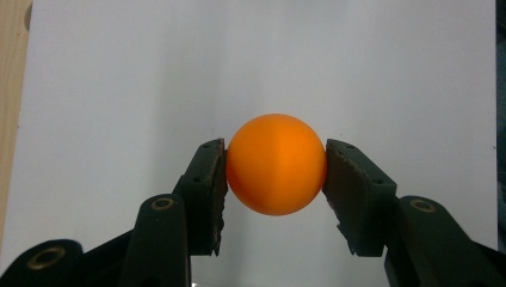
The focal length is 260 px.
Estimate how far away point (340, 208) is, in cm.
8.1
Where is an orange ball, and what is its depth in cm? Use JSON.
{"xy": [276, 159], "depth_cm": 7.9}
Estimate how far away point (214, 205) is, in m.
0.072
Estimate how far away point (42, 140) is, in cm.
30.4
